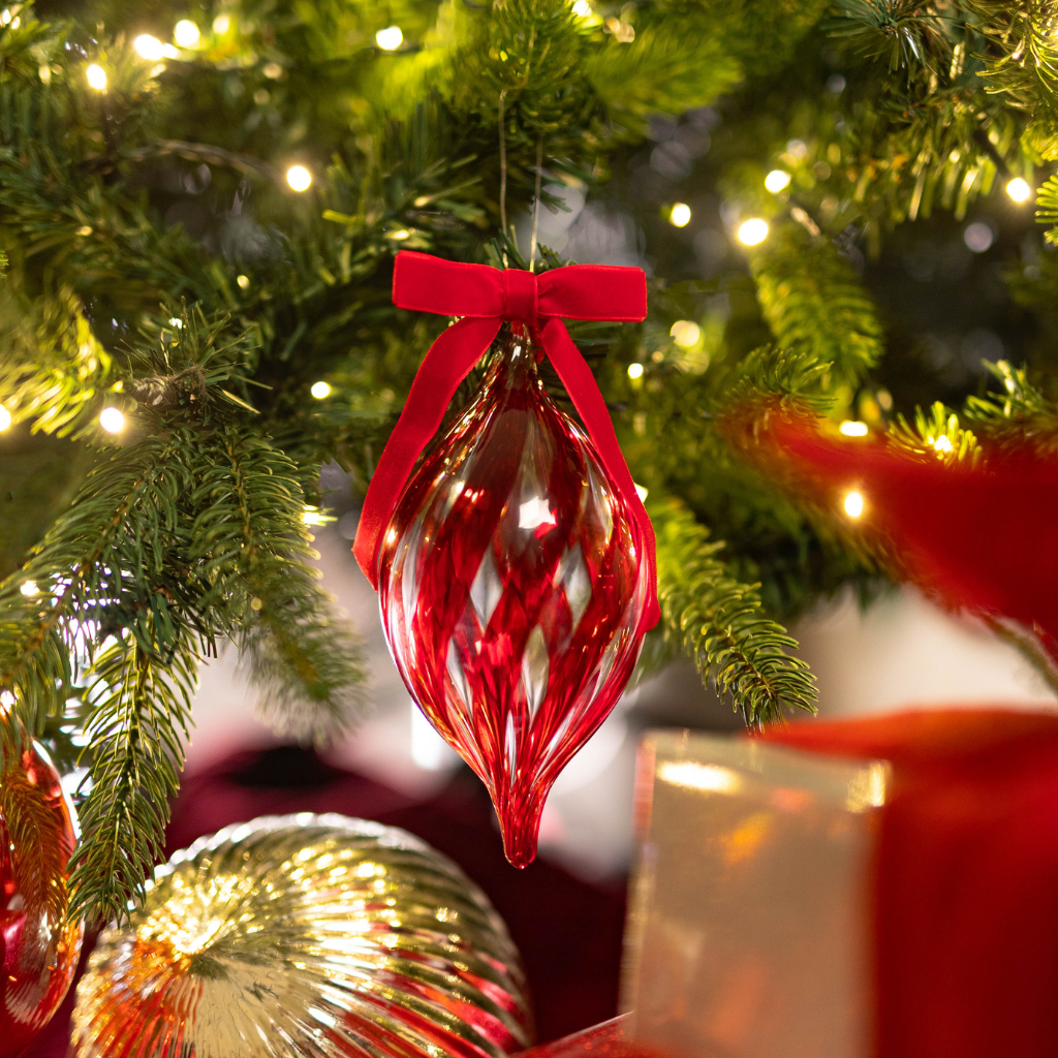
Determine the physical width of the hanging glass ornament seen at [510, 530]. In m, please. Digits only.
0.072
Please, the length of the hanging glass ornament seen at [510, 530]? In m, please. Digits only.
0.146
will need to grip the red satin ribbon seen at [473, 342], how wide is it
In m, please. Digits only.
0.088
